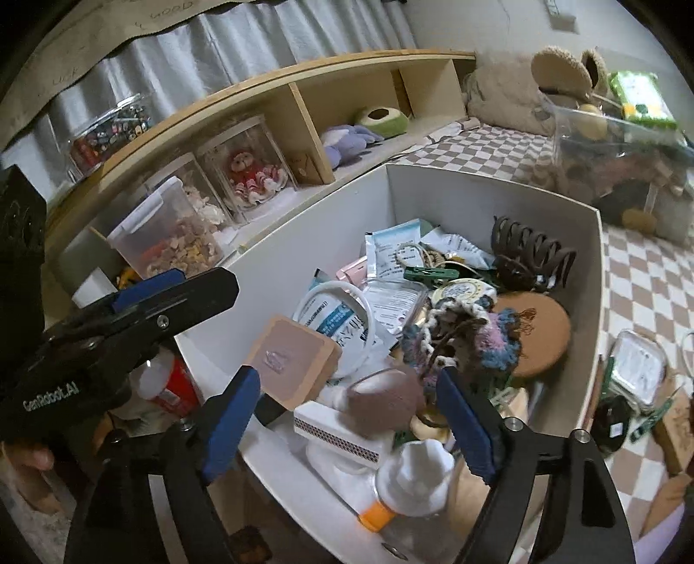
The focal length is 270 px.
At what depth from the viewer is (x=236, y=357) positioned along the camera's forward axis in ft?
0.815

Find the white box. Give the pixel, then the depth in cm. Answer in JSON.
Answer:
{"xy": [499, 200], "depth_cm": 23.8}

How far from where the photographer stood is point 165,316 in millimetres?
80

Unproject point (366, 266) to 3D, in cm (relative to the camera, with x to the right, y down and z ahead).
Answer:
(1.8, -3.5, 29.4)

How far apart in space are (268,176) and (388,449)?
1.873 ft

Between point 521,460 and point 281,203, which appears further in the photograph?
point 281,203

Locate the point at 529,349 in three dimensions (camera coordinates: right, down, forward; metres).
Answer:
(0.125, 0.036, 0.153)

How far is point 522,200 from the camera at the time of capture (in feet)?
0.714

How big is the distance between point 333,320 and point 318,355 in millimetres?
42

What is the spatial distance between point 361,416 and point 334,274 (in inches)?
7.73

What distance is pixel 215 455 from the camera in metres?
0.064

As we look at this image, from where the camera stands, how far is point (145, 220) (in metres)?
0.268

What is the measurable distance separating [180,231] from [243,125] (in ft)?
0.905

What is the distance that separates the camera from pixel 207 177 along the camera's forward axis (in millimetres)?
463

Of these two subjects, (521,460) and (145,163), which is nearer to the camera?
(521,460)

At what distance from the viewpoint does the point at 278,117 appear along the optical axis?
46.8 cm

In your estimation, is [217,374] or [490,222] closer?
[217,374]

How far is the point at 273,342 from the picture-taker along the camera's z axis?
0.213 metres
